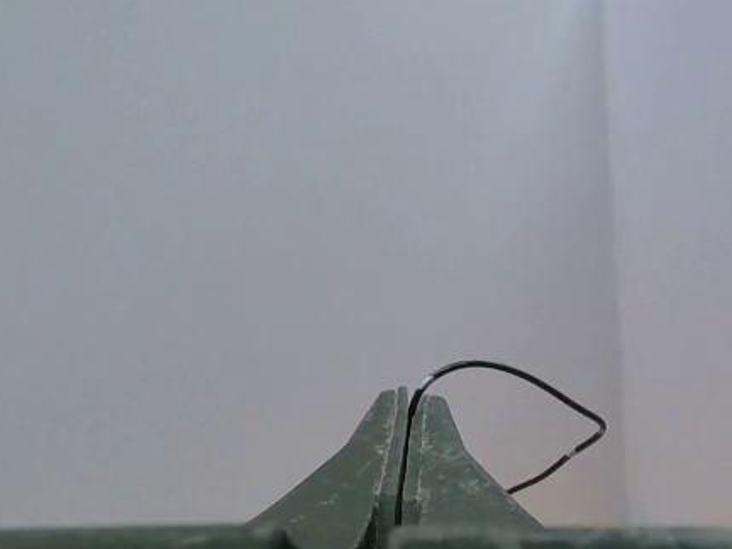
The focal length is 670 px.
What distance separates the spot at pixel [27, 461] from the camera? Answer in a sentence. The depth is 607 mm.
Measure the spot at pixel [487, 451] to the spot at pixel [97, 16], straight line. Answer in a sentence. I get 667 mm.
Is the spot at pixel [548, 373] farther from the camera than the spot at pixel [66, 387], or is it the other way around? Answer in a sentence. The spot at pixel [548, 373], it's more distant.
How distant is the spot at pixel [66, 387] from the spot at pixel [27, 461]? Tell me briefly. Best guess: 72 mm.
